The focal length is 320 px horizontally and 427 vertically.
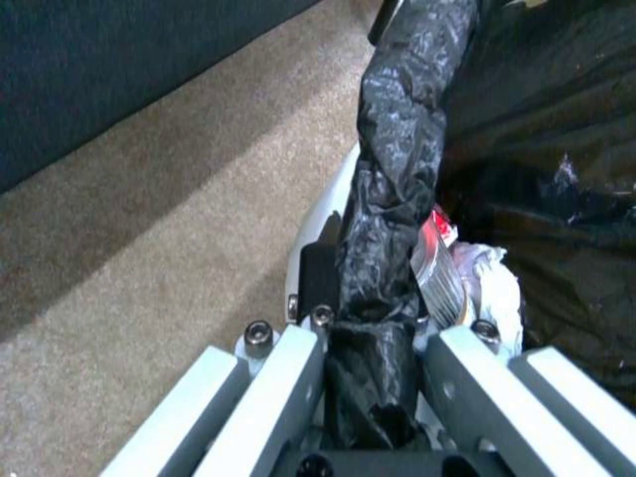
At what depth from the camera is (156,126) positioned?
0.459m

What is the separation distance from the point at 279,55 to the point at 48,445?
0.500 meters

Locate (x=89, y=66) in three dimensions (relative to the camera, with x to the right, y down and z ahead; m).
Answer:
(-0.134, -0.074, 0.189)

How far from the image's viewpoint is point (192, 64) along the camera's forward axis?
25.1 cm

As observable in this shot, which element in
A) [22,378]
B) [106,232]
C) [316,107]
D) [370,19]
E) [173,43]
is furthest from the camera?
[370,19]

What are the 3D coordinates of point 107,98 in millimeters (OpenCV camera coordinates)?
(-138, -68, 213)

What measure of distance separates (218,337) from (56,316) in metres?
0.176

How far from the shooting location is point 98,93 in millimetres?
205

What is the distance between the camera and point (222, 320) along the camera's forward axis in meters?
0.413

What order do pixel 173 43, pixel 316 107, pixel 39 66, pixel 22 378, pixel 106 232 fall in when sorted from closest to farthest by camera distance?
pixel 39 66, pixel 173 43, pixel 22 378, pixel 106 232, pixel 316 107

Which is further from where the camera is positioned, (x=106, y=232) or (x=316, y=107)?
(x=316, y=107)

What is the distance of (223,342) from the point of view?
407mm

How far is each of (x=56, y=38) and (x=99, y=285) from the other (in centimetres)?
27.5

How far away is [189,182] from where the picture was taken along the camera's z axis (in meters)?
0.451

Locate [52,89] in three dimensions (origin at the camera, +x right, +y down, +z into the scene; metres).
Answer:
(-0.149, -0.062, 0.182)

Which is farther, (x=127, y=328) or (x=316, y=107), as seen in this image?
(x=316, y=107)

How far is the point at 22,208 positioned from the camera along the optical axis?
14.97 inches

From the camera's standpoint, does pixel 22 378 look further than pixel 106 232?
No

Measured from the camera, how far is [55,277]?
14.59 inches

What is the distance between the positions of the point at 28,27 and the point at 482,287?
0.294 meters

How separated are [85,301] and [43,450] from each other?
0.380 ft

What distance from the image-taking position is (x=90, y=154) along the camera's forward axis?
1.383 feet

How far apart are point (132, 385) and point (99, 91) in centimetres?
26.0
